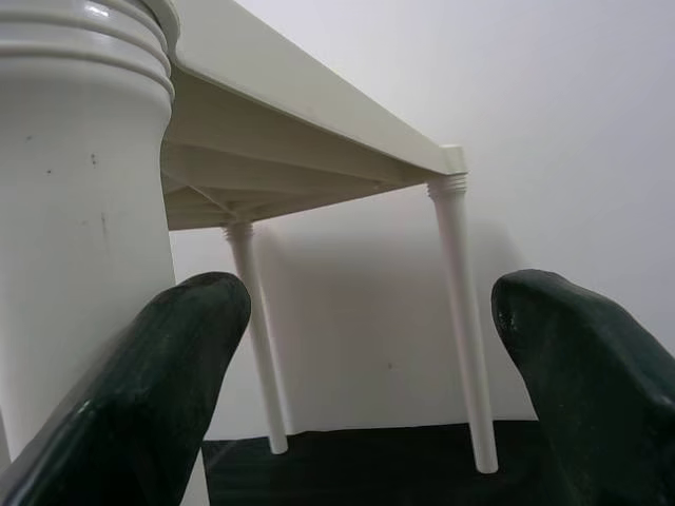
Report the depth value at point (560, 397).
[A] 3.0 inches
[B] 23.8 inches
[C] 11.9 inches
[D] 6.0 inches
A
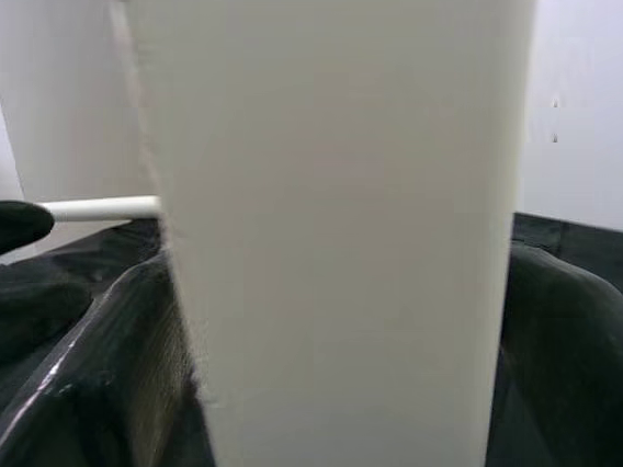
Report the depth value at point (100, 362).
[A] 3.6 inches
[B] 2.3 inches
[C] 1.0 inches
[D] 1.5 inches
B
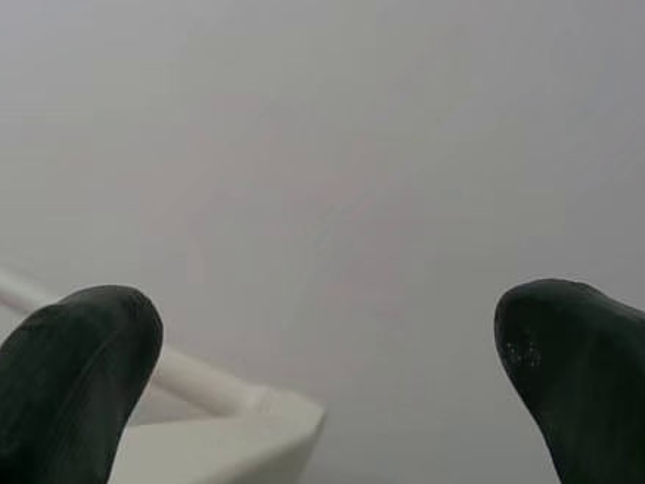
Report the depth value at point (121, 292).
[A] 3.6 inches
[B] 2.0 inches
A
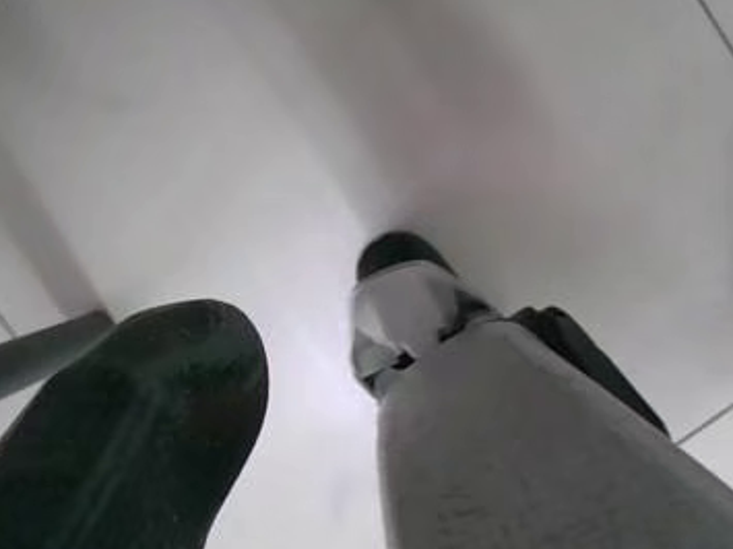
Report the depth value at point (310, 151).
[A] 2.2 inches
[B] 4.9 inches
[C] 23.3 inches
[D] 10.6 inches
C
